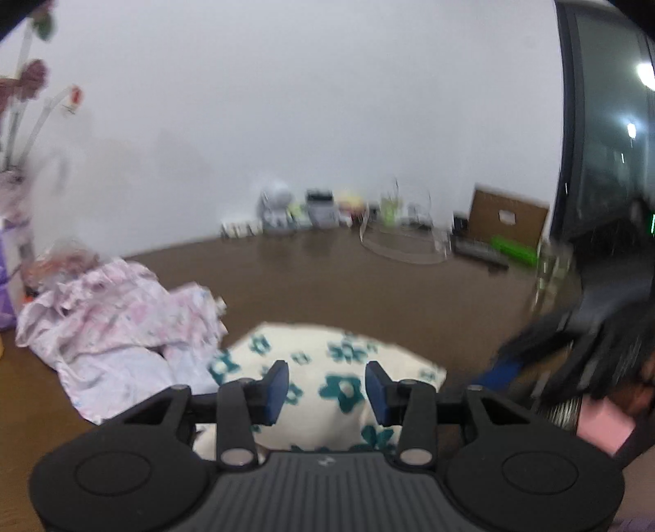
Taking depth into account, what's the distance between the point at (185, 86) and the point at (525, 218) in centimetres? It's about 140.4 cm.
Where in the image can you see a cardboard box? (507, 221)
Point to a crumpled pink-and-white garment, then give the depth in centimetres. (118, 323), 26.4 cm
